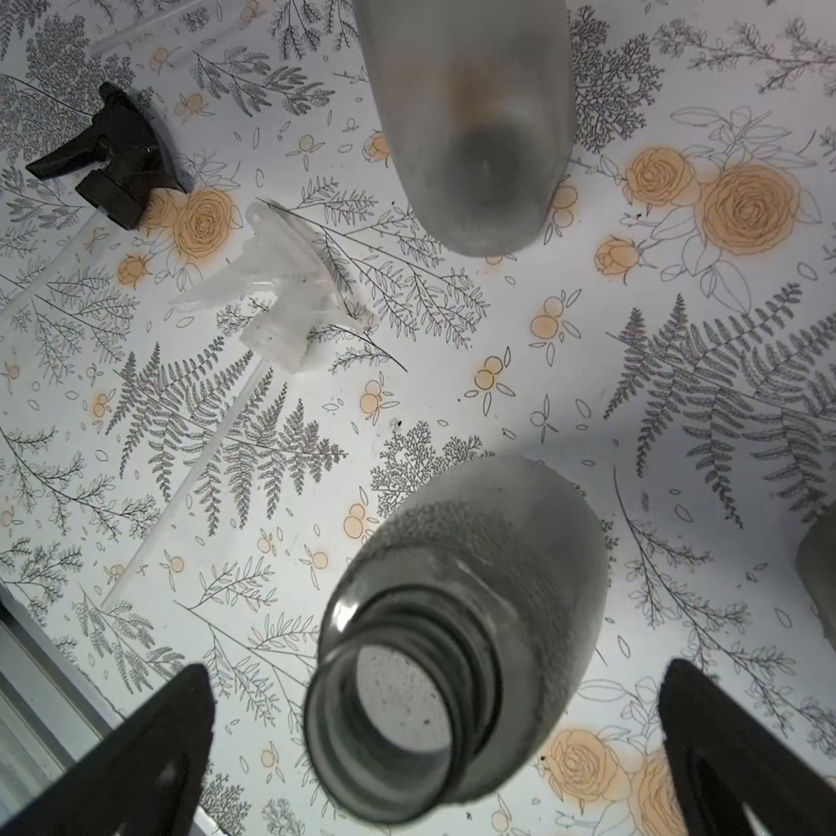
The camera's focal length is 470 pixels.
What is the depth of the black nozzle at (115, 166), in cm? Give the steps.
True size ≈ 5.8 cm
Opposite edges: (85, 199), (153, 125)
Size in the image = √((153 - 85)² + (199 - 125)²) = 100 px
Depth = focal length · true size / size in the image = 470 · 5.8 / 100 = 27.3 cm
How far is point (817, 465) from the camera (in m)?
0.191
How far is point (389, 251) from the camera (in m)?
0.250
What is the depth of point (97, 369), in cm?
29.2
